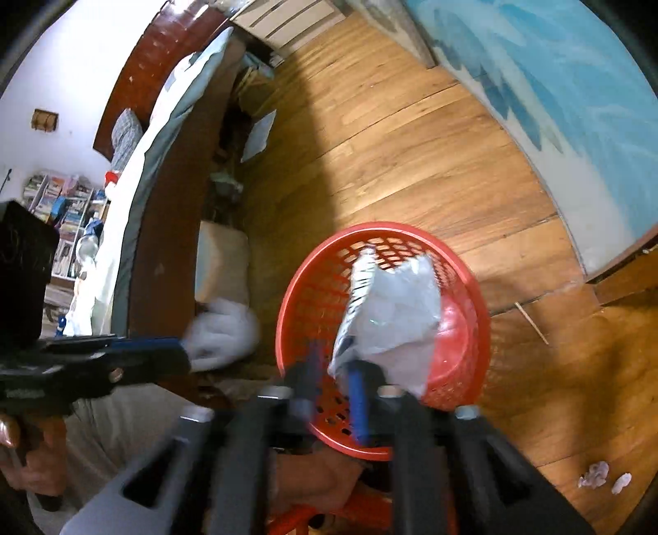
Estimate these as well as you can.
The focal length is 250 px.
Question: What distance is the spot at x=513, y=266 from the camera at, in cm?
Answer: approx. 39.3 centimetres

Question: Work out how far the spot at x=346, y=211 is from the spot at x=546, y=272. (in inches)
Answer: approx. 19.7 inches

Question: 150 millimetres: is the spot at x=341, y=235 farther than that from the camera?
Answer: yes

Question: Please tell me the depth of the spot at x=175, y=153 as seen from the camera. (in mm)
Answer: approx. 459 millimetres

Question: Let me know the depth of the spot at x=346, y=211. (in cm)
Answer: approx. 64.8 centimetres

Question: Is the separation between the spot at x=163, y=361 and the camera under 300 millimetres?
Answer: yes

